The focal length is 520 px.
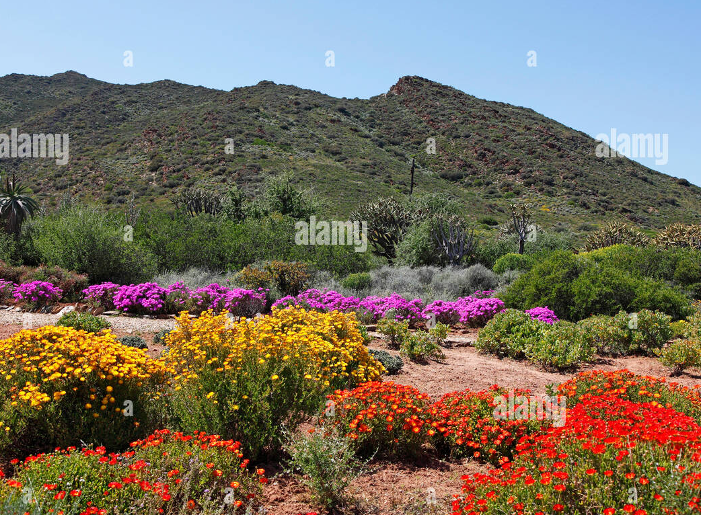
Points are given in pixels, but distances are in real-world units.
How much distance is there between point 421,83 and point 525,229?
51318 millimetres

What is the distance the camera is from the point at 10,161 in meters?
40.4

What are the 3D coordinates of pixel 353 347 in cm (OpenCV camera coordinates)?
(4, 111, 638)

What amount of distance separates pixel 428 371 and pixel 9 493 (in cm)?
566

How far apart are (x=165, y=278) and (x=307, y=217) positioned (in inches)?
378

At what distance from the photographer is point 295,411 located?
176 inches

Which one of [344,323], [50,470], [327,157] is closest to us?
[50,470]

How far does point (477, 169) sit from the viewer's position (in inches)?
1872

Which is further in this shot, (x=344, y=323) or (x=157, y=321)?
(x=157, y=321)

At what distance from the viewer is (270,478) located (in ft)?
13.3

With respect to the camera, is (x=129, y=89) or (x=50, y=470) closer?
(x=50, y=470)

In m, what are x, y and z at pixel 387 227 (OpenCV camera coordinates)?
(1.48, -1.21, 21.20)

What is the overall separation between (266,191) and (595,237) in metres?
15.7

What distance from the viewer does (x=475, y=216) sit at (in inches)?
1402

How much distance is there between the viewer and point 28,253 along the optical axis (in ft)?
51.1

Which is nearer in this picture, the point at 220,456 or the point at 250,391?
the point at 220,456

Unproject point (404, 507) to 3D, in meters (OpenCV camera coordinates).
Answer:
(0.37, 1.73, 3.58)

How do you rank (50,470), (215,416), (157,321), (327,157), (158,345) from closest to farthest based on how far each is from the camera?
(50,470) < (215,416) < (158,345) < (157,321) < (327,157)

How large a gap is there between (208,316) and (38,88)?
69.8m

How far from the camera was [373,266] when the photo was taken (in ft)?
54.2

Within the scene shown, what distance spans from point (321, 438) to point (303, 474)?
52 cm

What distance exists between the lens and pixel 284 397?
4359 millimetres

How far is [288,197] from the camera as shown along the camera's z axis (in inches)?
926
